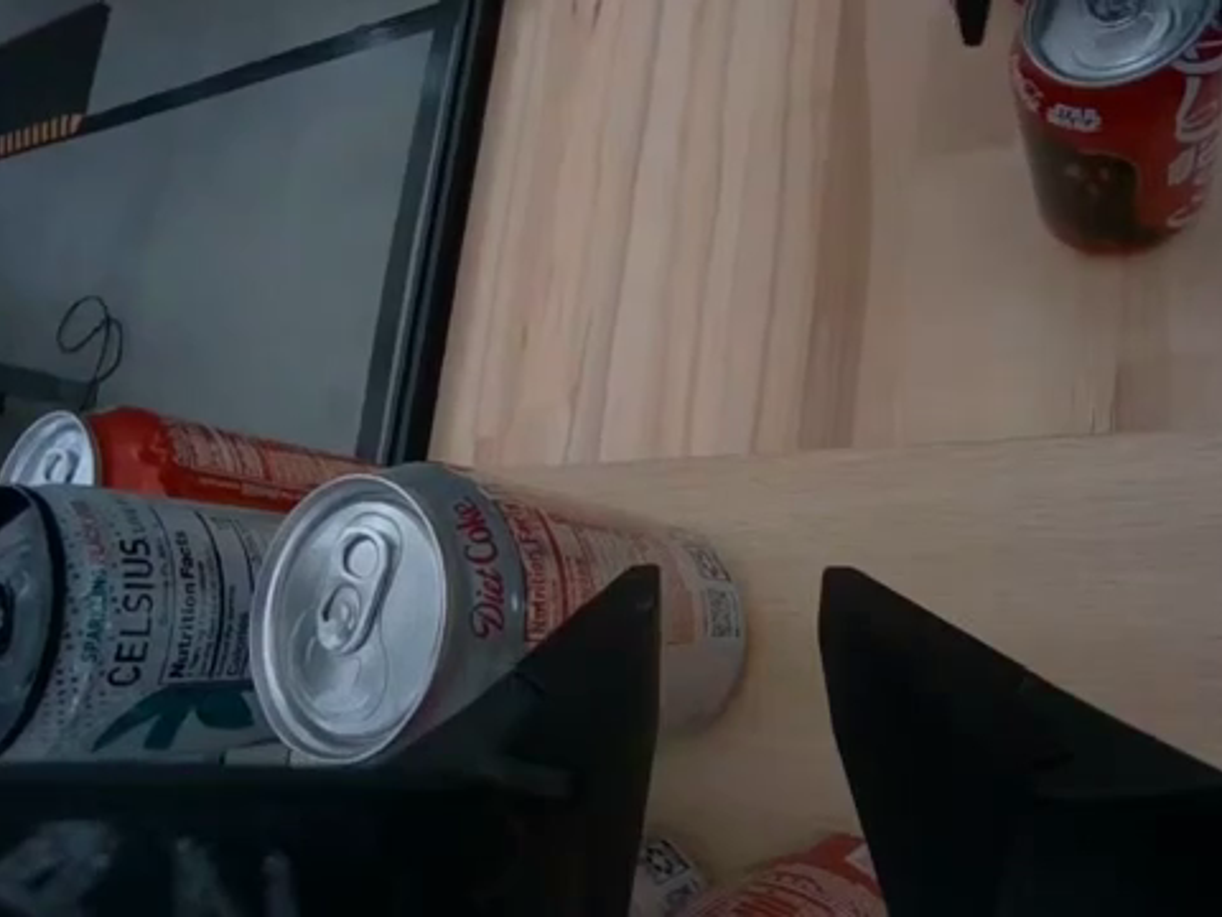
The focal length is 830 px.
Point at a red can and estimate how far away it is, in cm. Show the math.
Location: (1121, 62)
Opposite edges: (1022, 126), (1220, 126)
Size in pixels = 1220 - 1022 = 198 px
Actual size ≈ 6.4 cm
Distance from the camera = focal length · actual size / size in pixels = 830 · 6.4 / 198 = 26.8 cm
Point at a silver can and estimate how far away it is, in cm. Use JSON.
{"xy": [431, 569], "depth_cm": 14.7}
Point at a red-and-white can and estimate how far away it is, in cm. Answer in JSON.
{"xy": [133, 449], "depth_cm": 21.2}
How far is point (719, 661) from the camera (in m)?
0.23
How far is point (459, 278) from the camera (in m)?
0.53
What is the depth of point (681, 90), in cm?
47.9
